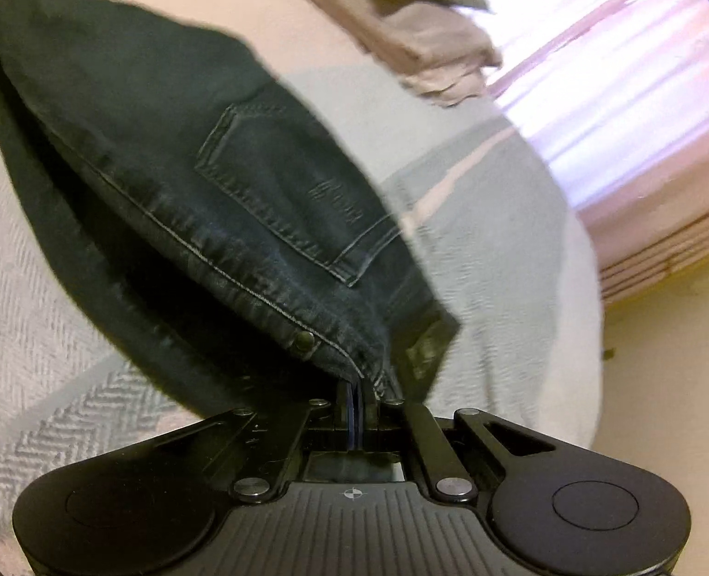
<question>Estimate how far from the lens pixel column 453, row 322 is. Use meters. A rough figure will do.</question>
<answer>Roughly 0.34 meters</answer>
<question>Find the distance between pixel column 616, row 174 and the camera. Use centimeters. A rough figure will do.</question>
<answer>Roughly 125 centimeters</answer>
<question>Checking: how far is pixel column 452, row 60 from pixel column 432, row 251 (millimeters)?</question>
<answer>Roughly 584 millimeters</answer>
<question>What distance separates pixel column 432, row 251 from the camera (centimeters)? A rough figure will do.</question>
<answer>Roughly 38 centimeters</answer>
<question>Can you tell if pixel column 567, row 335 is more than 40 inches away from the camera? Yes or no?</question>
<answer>No</answer>
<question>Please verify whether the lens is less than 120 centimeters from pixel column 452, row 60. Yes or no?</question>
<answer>Yes</answer>
